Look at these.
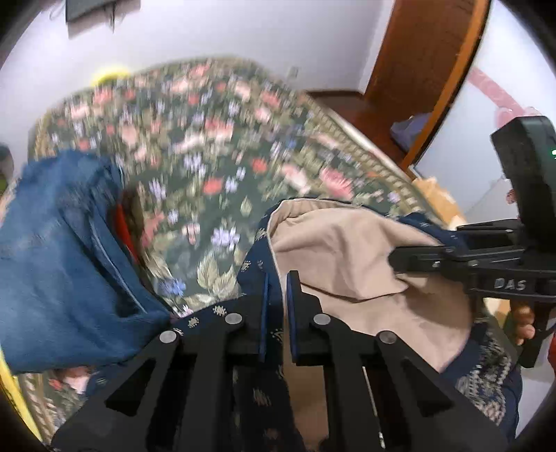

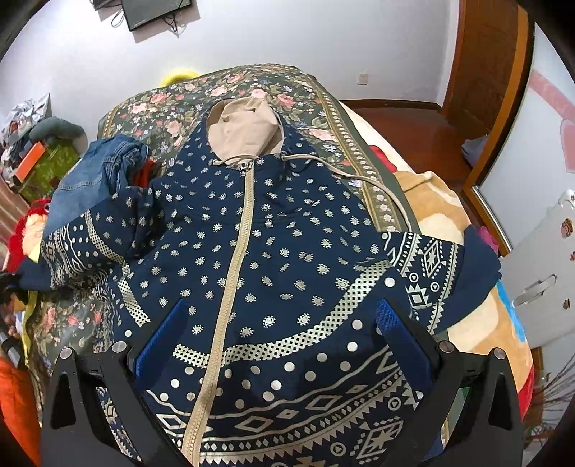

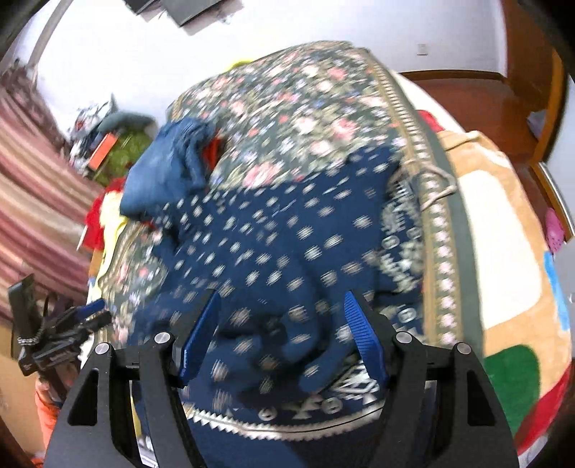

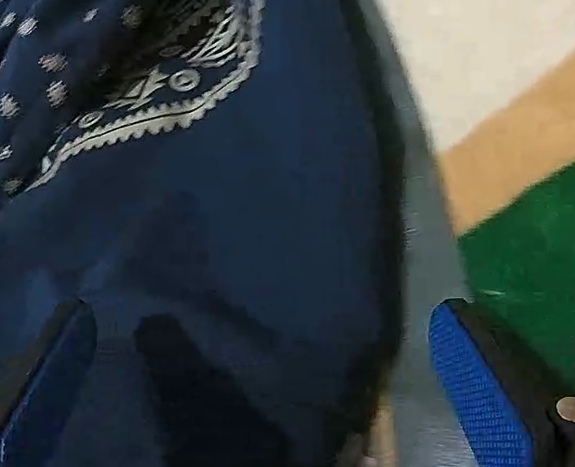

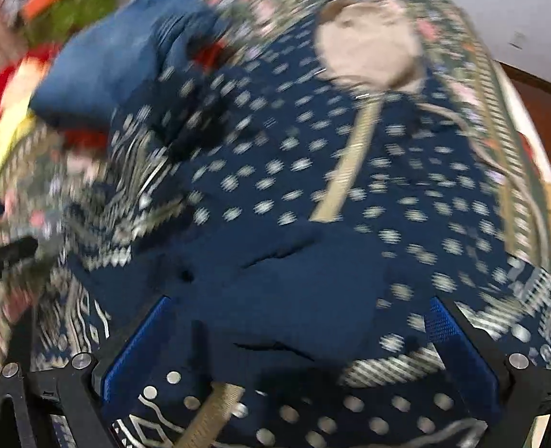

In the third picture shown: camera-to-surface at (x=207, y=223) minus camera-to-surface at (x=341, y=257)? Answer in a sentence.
That's about 0.115 meters.

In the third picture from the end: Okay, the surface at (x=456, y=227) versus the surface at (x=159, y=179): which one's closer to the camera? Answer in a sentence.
I'd say the surface at (x=456, y=227).

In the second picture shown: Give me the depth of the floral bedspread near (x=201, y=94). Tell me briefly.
About 0.521 meters.

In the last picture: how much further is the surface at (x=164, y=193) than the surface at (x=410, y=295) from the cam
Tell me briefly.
Estimated 0.033 meters.

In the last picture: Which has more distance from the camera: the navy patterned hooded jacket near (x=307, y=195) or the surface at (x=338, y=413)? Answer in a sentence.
The navy patterned hooded jacket near (x=307, y=195) is deeper.

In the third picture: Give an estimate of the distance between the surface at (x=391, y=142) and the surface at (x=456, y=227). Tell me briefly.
Roughly 0.159 meters.

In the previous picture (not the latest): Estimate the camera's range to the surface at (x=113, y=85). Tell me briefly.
Roughly 0.202 meters from the viewpoint.

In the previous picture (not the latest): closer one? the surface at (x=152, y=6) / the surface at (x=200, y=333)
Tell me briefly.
The surface at (x=200, y=333), I think.

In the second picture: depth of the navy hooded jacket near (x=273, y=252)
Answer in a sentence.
It's 0.237 meters away.

